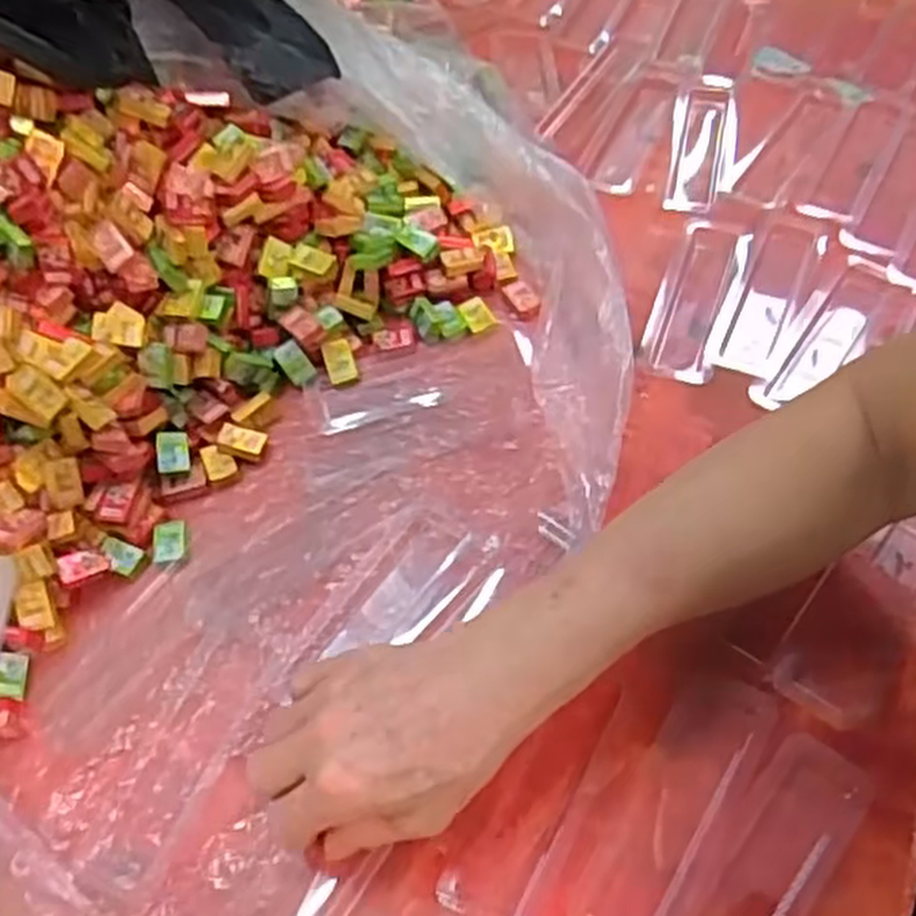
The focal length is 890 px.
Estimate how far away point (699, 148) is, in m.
0.64
